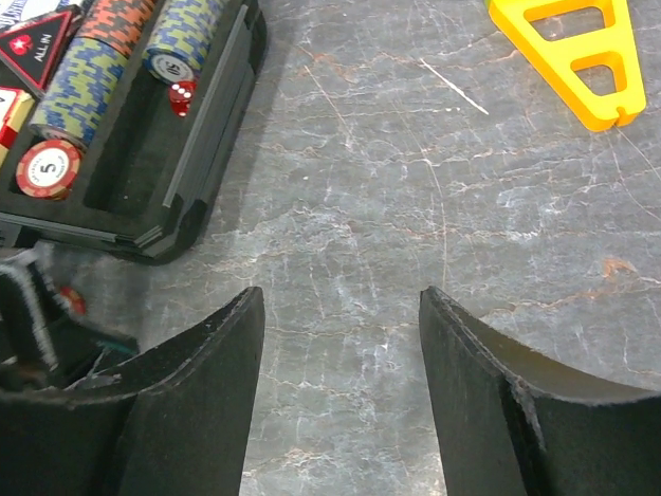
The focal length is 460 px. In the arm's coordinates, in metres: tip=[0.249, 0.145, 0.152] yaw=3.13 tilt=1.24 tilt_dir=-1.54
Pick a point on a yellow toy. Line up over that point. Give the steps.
Yellow toy: pixel (601, 47)
Going straight down, the gripper lands at: (368, 350)
Gap right in the picture ~ 0.168 m
Gap up in the picture ~ 0.204 m
Picture right, in the arm's axes = (cos(yaw), sin(yaw)) = (cos(3.13), sin(3.13)) = (-1.000, 0.012)
Picture up, in the arm's axes = (-sin(yaw), cos(yaw)) = (-0.012, -1.000)
Move = gap right * picture right + gap up * picture up = 0.168 * (-1.000, 0.012) + 0.204 * (-0.012, -1.000) = (-0.170, -0.202) m
Goal = tip + move = (0.249, 0.145) + (-0.170, -0.202) = (0.079, -0.057) m
Length of the move = sqrt((-0.170)**2 + (-0.202)**2) = 0.264 m
Lined up already (within 0.02 m)? 0.264 >= 0.02, so no
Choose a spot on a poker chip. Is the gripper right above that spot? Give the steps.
Poker chip: pixel (47, 170)
Going straight down, the gripper lands at: (368, 350)
Gap right in the picture ~ -0.191 m
Gap up in the picture ~ 0.102 m
Picture right, in the arm's axes = (cos(yaw), sin(yaw)) = (cos(3.13), sin(3.13)) = (-1.000, 0.012)
Picture up, in the arm's axes = (-sin(yaw), cos(yaw)) = (-0.012, -1.000)
Move = gap right * picture right + gap up * picture up = -0.191 * (-1.000, 0.012) + 0.102 * (-0.012, -1.000) = (0.190, -0.104) m
Goal = tip + move = (0.249, 0.145) + (0.190, -0.104) = (0.439, 0.041) m
Length of the move = sqrt(0.190**2 + (-0.104)**2) = 0.217 m
Lined up (within 0.02 m)? 0.217 >= 0.02, so no
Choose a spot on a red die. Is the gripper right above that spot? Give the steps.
Red die: pixel (181, 91)
Going straight down, the gripper lands at: (368, 350)
Gap right in the picture ~ -0.117 m
Gap up in the picture ~ 0.161 m
Picture right, in the arm's axes = (cos(yaw), sin(yaw)) = (cos(3.13), sin(3.13)) = (-1.000, 0.012)
Picture up, in the arm's axes = (-sin(yaw), cos(yaw)) = (-0.012, -1.000)
Move = gap right * picture right + gap up * picture up = -0.117 * (-1.000, 0.012) + 0.161 * (-0.012, -1.000) = (0.115, -0.162) m
Goal = tip + move = (0.249, 0.145) + (0.115, -0.162) = (0.364, -0.017) m
Length of the move = sqrt(0.115**2 + (-0.162)**2) = 0.199 m
Lined up (within 0.02 m)? 0.199 >= 0.02, so no
